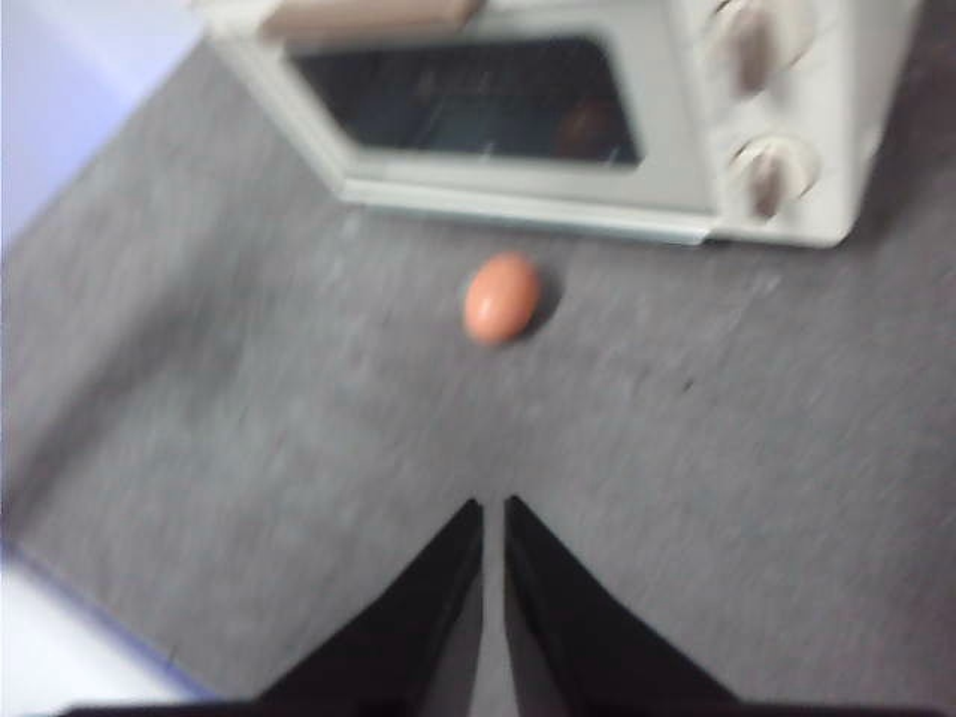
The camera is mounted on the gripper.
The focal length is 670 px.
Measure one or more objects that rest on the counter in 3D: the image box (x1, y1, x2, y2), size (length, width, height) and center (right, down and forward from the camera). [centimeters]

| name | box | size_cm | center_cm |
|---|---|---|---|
| orange egg-shaped object | [463, 252, 541, 345] | [5.9, 3.7, 3.3] | [1.8, -3.2, 41.4] |

